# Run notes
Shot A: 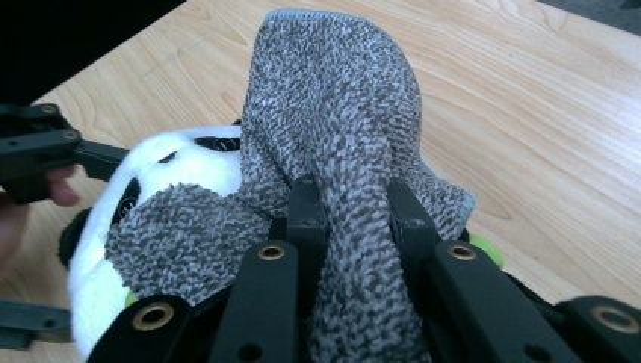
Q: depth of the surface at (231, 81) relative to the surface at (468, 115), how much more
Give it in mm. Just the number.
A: 62
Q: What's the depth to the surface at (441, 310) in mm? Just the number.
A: 65
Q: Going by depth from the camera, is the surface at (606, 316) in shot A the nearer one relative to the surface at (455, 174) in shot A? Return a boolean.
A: true
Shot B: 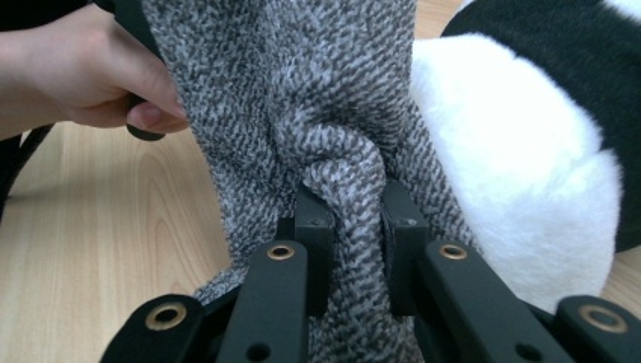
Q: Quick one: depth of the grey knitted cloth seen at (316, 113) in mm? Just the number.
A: 83
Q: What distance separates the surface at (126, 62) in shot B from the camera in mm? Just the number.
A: 157
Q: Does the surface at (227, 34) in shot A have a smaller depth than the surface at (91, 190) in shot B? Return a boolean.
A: false
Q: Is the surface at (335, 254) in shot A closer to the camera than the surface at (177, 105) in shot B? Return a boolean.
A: true
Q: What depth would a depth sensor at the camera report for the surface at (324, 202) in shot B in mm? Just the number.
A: 86
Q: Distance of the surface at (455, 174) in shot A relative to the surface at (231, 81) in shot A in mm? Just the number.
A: 210
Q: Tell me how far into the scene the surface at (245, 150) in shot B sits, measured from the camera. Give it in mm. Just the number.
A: 94
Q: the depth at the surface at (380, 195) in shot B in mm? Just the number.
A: 87
